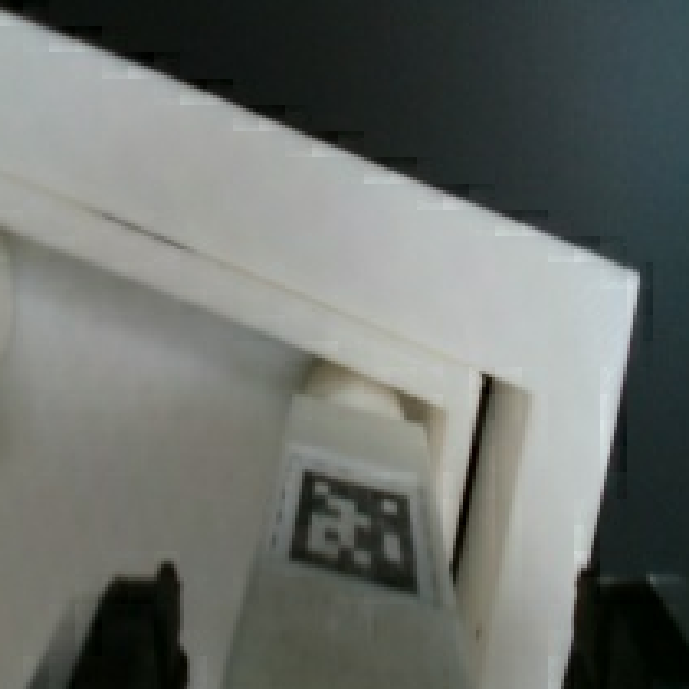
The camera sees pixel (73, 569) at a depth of 0.155 m.
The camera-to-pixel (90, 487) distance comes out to 0.152 m.
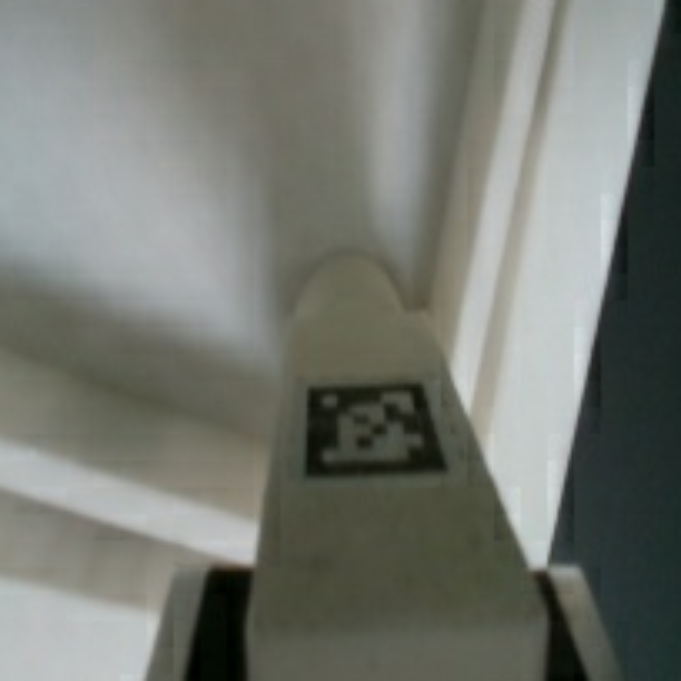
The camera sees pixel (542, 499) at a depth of 0.130 m.
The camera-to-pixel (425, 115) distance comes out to 0.136 m.
